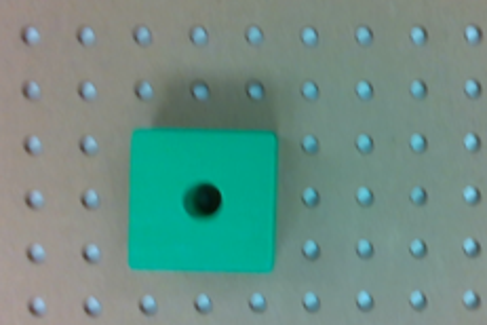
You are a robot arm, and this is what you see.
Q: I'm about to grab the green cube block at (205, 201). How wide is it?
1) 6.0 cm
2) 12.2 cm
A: 1
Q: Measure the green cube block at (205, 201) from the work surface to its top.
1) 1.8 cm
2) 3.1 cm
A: 2
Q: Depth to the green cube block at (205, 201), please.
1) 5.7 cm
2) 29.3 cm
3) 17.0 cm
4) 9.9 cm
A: 2
